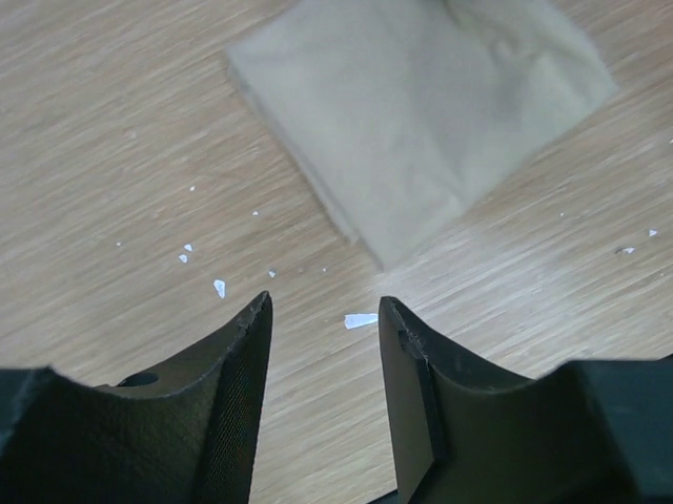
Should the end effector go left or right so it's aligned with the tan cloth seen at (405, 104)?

right

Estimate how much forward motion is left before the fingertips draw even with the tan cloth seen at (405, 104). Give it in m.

0.245

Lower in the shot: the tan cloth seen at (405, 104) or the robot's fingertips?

the robot's fingertips

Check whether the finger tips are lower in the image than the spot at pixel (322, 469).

no

